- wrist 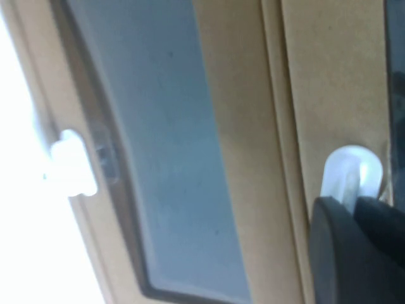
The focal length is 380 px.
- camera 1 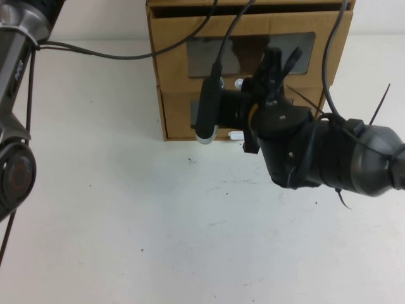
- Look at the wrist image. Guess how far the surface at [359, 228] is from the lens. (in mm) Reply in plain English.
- The distance between the camera and the surface at [359, 228] comes out to 94 millimeters.
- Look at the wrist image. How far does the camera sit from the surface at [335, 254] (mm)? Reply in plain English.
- From the look of it, the surface at [335, 254] is 89 millimeters from the camera.
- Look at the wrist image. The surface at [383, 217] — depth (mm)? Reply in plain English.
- The surface at [383, 217] is at a depth of 100 millimeters.
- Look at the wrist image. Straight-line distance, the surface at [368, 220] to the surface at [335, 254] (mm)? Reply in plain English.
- Straight-line distance, the surface at [368, 220] to the surface at [335, 254]: 18 millimeters.
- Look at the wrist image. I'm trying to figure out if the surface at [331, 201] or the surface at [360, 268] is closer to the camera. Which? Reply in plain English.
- Of the two, the surface at [331, 201] and the surface at [360, 268], the one nearest the camera is the surface at [360, 268].
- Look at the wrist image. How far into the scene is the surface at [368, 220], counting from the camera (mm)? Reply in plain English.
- The range from the camera to the surface at [368, 220] is 100 millimeters.
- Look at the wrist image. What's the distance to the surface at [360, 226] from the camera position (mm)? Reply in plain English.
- The surface at [360, 226] has a depth from the camera of 98 millimeters.
